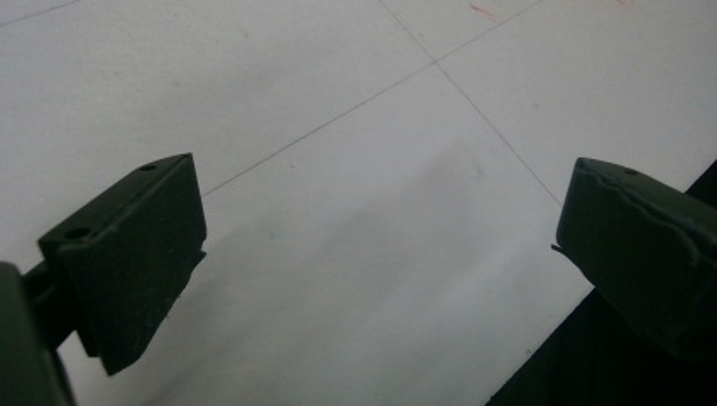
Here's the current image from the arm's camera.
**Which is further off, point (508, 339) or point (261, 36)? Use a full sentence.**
Of point (508, 339) and point (261, 36), the more distant from the viewpoint is point (261, 36).

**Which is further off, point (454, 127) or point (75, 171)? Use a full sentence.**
Of point (454, 127) and point (75, 171), the more distant from the viewpoint is point (454, 127).

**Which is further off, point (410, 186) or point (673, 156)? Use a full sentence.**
Of point (410, 186) and point (673, 156), the more distant from the viewpoint is point (673, 156).

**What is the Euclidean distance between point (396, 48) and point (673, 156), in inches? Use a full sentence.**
Measured in 3D, the distance from point (396, 48) to point (673, 156) is 5.3 inches.

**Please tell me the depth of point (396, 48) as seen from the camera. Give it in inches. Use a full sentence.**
Point (396, 48) is at a depth of 6.2 inches.

